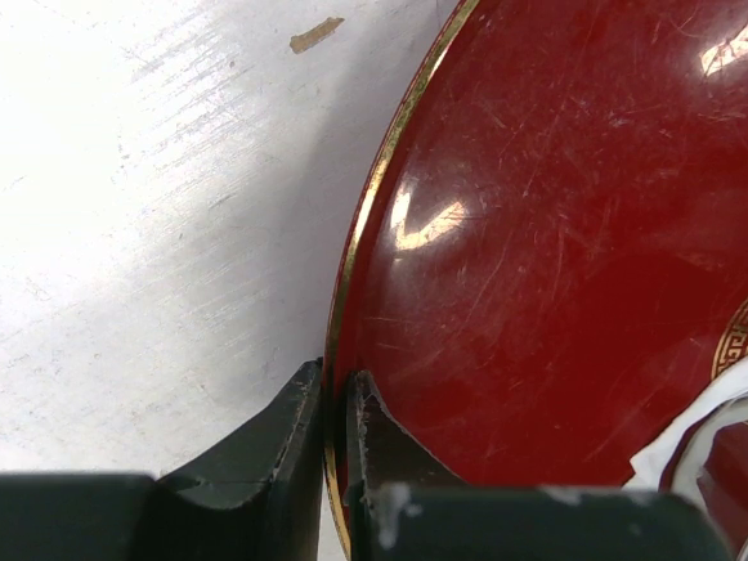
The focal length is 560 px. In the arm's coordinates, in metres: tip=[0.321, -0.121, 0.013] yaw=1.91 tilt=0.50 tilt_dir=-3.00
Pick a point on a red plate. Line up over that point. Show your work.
Red plate: at (634, 205)
Where the gripper would land: (336, 374)
Offset right in the picture ~ 0.074 m
Offset up in the picture ~ 0.046 m
Picture right, in the arm's axes = (cos(yaw), sin(yaw)) = (cos(1.91), sin(1.91)) = (-0.333, 0.943)
Picture up, in the arm's axes = (-sin(yaw), cos(yaw)) = (-0.943, -0.333)
Move = offset right * picture right + offset up * picture up = 0.074 * (-0.333, 0.943) + 0.046 * (-0.943, -0.333) = (-0.068, 0.054) m
Goal = tip + move = (0.321, -0.121) + (-0.068, 0.054) = (0.253, -0.067) m
Distance to move = sqrt((-0.068)**2 + 0.054**2) = 0.087 m
Lined up before the move (within 0.02 m)? 0.087 >= 0.02, so no
